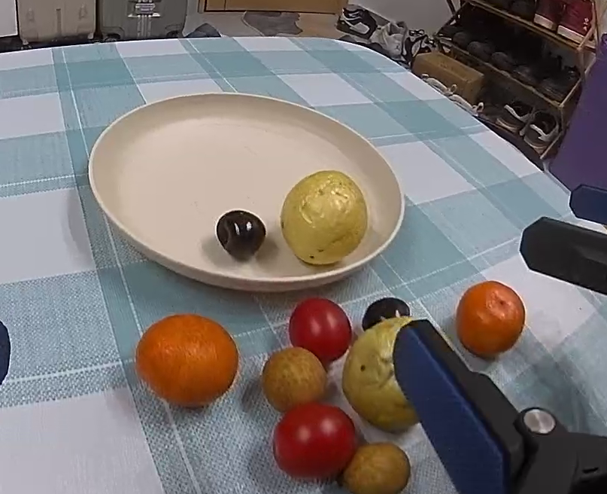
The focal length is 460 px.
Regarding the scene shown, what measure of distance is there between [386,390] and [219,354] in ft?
0.217

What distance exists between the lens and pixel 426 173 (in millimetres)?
376

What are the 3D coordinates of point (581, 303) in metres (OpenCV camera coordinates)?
(0.207, 0.047, 0.294)

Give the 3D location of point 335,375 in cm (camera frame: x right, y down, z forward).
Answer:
(1.7, 6.1, 21.6)

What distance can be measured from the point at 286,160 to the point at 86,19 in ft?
4.882

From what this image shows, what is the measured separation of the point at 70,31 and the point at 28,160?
4.770ft

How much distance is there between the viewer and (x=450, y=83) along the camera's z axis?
60.22 inches

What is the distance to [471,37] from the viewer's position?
1.624 metres

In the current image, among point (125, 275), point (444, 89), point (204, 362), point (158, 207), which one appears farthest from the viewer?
point (444, 89)

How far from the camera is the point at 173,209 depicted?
10.66 inches

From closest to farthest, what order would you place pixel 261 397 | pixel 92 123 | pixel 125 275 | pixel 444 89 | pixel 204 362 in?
pixel 204 362 < pixel 261 397 < pixel 125 275 < pixel 92 123 < pixel 444 89

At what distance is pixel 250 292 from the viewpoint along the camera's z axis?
24.3 cm

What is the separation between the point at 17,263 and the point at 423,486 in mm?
230

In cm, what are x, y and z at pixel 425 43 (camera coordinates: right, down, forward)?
(58.1, -87.3, 188.3)

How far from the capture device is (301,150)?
348mm

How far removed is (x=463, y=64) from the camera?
1.617 m

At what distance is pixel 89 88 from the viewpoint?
1.209 ft

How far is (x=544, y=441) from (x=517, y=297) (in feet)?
0.593

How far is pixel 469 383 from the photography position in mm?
90

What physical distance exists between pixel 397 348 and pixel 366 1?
265.1 centimetres

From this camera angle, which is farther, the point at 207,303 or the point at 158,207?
the point at 158,207

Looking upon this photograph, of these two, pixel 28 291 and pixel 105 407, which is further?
pixel 28 291

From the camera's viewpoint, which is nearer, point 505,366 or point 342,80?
point 505,366
